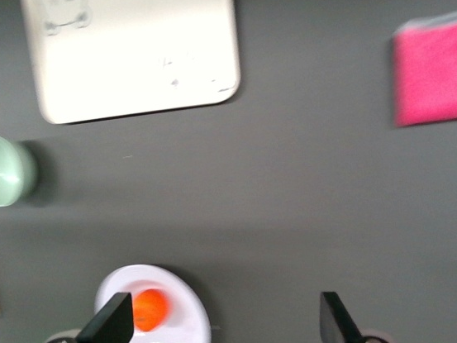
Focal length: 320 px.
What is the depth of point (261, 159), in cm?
47.3
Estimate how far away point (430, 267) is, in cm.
42.7
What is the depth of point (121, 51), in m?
0.516
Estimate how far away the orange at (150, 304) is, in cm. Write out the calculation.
Actual size ≈ 6.4 cm
Edge pixels: (150, 289), (152, 329)
Size in the image = √((152 - 150)² + (329 - 289)²) = 40 px
Distance from the camera = focal length · actual size / size in the image = 320 · 6.4 / 40 = 51.2 cm
